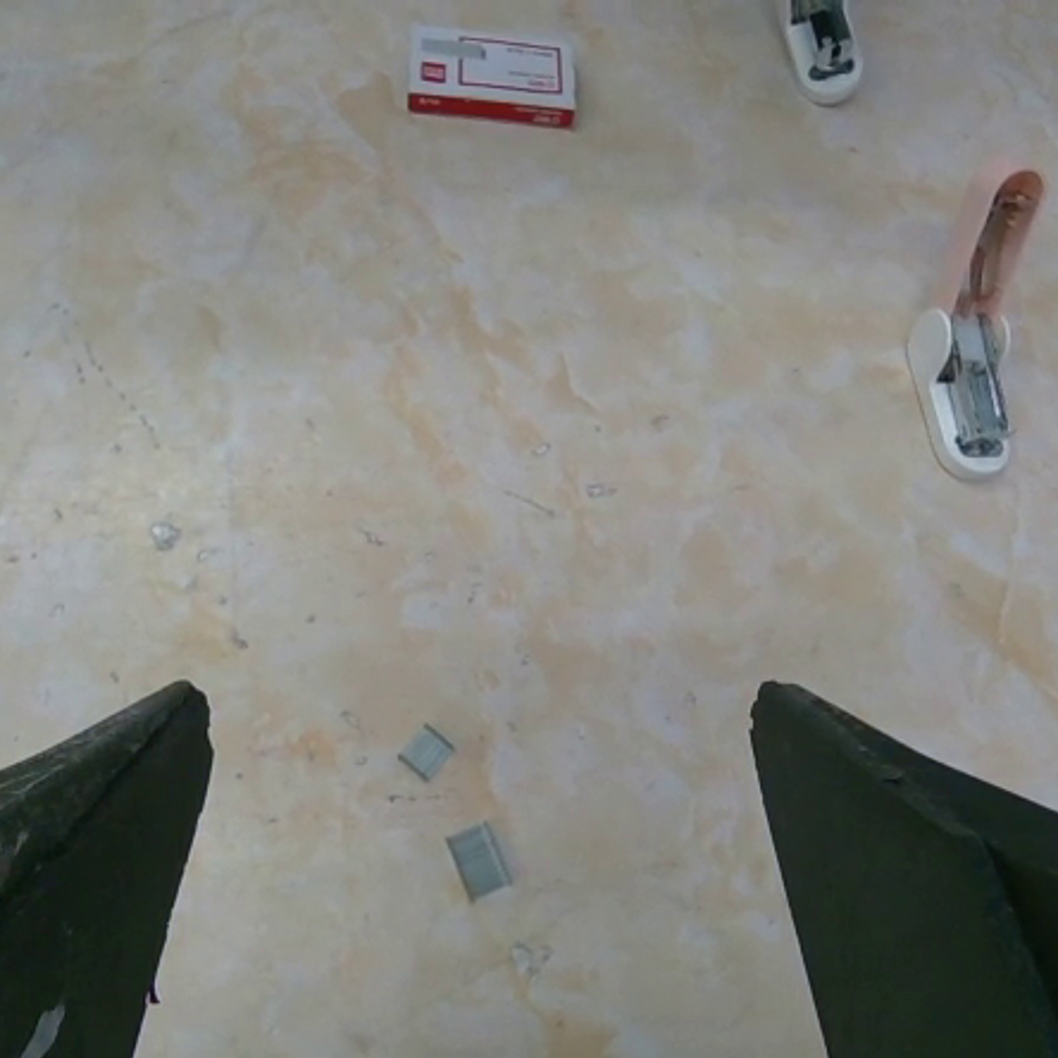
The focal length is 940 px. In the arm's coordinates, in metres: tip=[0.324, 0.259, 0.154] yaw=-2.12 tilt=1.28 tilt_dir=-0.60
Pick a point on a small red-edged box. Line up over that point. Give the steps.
Small red-edged box: at (468, 72)
Where the gripper would land: (411, 830)
Offset right in the image ≈ 0.007 m
Offset up in the image ≈ 0.297 m
Image right, in the arm's axes = (cos(yaw), sin(yaw)) = (cos(-2.12), sin(-2.12)) = (-0.522, -0.853)
Image up, in the arm's axes = (-sin(yaw), cos(yaw)) = (0.853, -0.522)
Move = offset right × image right + offset up × image up = 0.007 × (-0.522, -0.853) + 0.297 × (0.853, -0.522) = (0.250, -0.161) m
Target = tip + move = (0.324, 0.259) + (0.250, -0.161) = (0.574, 0.098) m
Length of the move = √(0.250² + (-0.161)²) = 0.297 m
Lined up already (within 0.02 m)? 0.297 ≥ 0.02, so no
